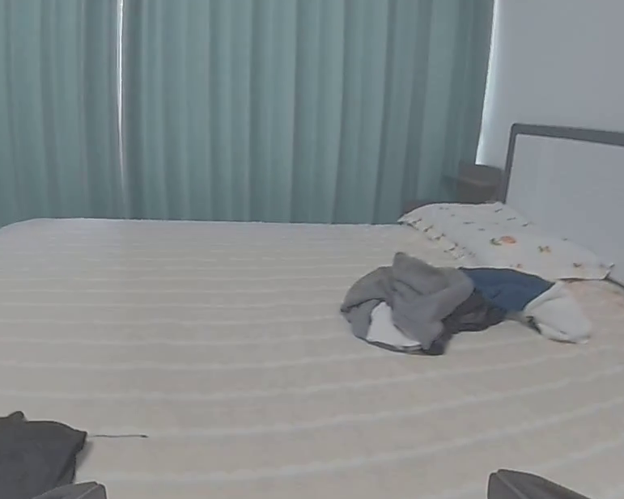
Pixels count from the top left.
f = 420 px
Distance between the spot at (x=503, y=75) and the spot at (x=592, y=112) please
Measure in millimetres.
632

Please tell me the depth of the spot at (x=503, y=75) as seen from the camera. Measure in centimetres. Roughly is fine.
176

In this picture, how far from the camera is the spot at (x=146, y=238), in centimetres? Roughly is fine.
133

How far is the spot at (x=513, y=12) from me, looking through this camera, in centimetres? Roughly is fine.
164

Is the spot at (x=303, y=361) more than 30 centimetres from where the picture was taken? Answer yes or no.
yes

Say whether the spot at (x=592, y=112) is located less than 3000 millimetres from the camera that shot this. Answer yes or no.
yes

